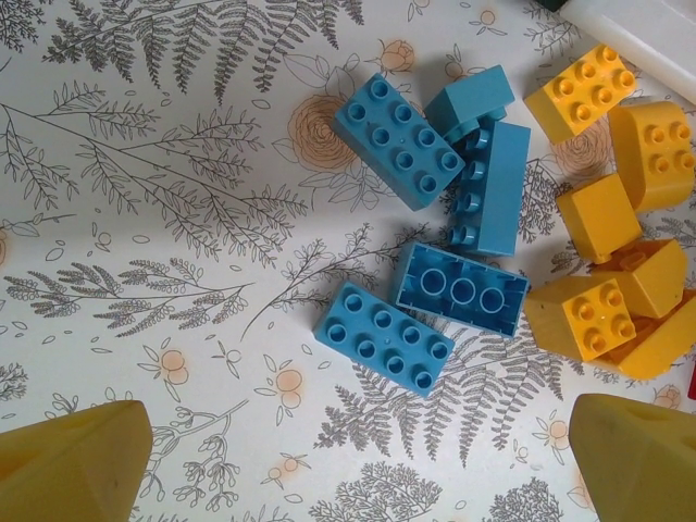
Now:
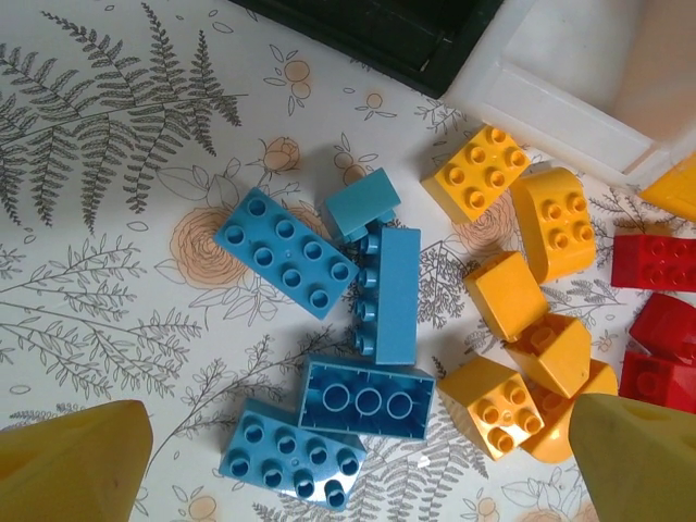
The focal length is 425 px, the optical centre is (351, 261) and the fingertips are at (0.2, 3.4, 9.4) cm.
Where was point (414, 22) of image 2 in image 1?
out of view
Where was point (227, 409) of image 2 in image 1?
[322, 289]
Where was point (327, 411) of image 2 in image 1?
[424, 293]
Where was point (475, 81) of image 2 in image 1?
out of view
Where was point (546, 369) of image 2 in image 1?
[639, 284]
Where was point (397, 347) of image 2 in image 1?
[499, 238]
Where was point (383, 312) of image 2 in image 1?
[488, 203]
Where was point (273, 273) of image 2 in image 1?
[386, 155]
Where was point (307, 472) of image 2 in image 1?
[397, 352]
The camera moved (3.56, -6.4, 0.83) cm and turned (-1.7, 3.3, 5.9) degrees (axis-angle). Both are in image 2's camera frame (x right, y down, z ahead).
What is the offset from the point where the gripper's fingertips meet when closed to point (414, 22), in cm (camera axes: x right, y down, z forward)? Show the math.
Same point in image 1: out of view, so can't triangulate
Estimated depth: about 19.2 cm
Right of the camera = (x - centre x) * depth / focal length = (414 - 351) * 19.2 / 425 = 2.8 cm
Down from the camera = (y - centre y) * depth / focal length = (22 - 261) * 19.2 / 425 = -10.8 cm
Offset = (right, down, depth) - fingertips = (2.8, -10.8, 19.2) - (0.2, 3.4, 9.4) = (2.6, -14.2, 9.8) cm
Would closing now pinch that exact spot? no
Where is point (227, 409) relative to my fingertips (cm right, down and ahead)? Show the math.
Same point in image 1: (322, 289)
Lens distortion: small
Corrected for the turn = (322, 289) rotated by (1.7, -3.3, -5.9) degrees = (300, 281)
Parallax in y = 281 - 409 = -128 px
Pixels from centre = 281 - 261 = 20 px
Depth = (focal length * move down - pixels from centre * move ahead) / parallax = (425 * (-6.4) - 20 * 0.83) / (-128) = (-2720 - 16.6) / (-128) = -2736.6 / (-128) = 21.4 cm
Right of the camera = (x - centre x) * depth / focal length = (227 - 351) * 21.4 / 425 = -6.2 cm
Down from the camera = (y - centre y) * depth / focal length = (409 - 261) * 21.4 / 425 = 7.5 cm
Offset = (right, down, depth) - fingertips = (-6.2, 7.5, 21.4) - (0.2, 3.4, 9.4) = (-6.4, 4.1, 12.0) cm
Would closing now pinch that exact spot? no
